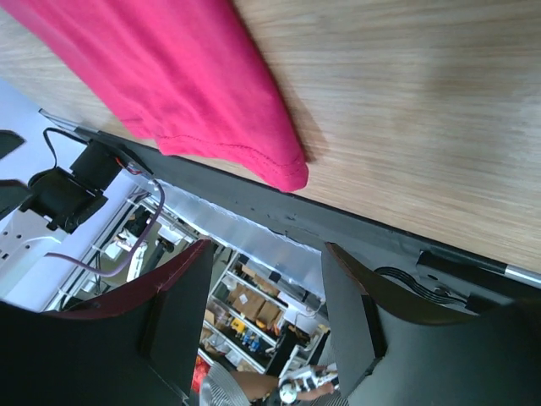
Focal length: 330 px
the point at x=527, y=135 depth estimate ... 8.9 cm
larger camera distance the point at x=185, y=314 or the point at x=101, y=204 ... the point at x=101, y=204
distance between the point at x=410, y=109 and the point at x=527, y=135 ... 3.2 cm
